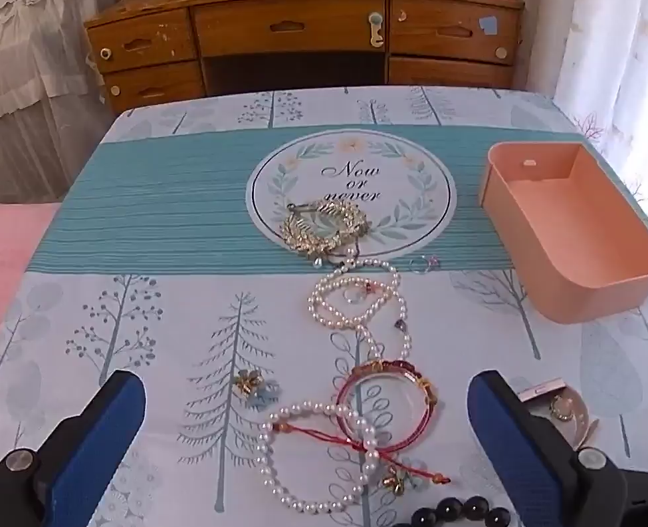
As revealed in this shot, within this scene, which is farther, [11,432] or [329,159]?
[329,159]

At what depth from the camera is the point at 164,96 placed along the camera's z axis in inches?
41.98

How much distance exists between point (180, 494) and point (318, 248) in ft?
0.698

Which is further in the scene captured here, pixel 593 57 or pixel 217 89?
pixel 217 89

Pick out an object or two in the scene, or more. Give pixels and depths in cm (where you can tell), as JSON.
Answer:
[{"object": "tree-print tablecloth", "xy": [158, 313], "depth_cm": 30.4}, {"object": "pearl necklace", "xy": [360, 303]}, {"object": "small flower earring", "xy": [251, 386], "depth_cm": 24.8}, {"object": "wooden desk", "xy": [304, 27], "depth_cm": 90.0}, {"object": "small ring", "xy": [423, 263]}, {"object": "empty peach box", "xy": [576, 233], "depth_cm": 34.1}]

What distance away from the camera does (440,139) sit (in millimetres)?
451

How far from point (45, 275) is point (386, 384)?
0.330 meters

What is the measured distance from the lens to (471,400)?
11.1 cm

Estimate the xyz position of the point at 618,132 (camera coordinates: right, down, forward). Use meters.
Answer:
(0.481, -0.206, 0.512)

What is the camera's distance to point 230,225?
36.8cm

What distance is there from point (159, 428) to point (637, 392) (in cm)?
34.6

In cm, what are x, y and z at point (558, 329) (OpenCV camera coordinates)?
(18.1, 5.2, 27.6)

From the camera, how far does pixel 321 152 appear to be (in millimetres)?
438

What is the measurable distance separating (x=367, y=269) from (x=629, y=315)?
23.7 centimetres

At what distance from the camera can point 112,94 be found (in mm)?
1053

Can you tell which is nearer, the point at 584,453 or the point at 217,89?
the point at 584,453

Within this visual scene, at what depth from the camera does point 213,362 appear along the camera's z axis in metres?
0.274

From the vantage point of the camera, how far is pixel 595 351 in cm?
25.9
